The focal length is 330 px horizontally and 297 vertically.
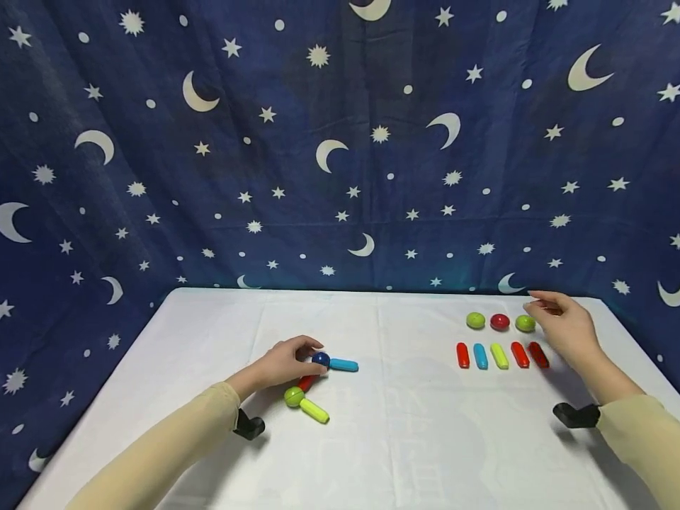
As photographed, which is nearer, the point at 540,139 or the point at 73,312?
the point at 73,312

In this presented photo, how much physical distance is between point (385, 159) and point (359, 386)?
1.538ft

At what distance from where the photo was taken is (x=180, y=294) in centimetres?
81.6

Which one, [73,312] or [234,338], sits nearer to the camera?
[73,312]

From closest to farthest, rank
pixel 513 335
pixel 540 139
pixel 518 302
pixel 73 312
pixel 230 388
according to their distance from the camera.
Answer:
pixel 230 388
pixel 73 312
pixel 540 139
pixel 513 335
pixel 518 302

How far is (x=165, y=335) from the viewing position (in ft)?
2.342

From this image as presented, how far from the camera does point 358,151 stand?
2.031 feet

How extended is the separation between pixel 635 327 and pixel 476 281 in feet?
0.978

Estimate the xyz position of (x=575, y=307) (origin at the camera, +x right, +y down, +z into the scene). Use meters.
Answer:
(0.367, 0.091, 0.536)

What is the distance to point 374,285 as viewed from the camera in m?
0.808

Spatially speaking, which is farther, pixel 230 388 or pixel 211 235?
pixel 211 235

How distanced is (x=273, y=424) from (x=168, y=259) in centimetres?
48.0

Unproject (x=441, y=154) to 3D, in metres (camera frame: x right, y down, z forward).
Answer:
(0.188, -0.209, 0.628)

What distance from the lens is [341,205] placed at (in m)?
0.678

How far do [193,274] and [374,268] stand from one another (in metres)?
0.449

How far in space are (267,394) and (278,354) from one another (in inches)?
3.48

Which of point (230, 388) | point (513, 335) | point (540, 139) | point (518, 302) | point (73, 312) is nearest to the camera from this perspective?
point (230, 388)

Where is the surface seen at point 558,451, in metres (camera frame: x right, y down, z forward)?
(0.321, 0.321, 0.504)

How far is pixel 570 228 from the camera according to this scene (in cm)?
69.6

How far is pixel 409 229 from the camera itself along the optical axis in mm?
725

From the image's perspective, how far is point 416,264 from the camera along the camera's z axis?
2.561ft

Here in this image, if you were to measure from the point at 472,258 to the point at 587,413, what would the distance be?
379mm

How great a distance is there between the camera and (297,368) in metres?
0.552
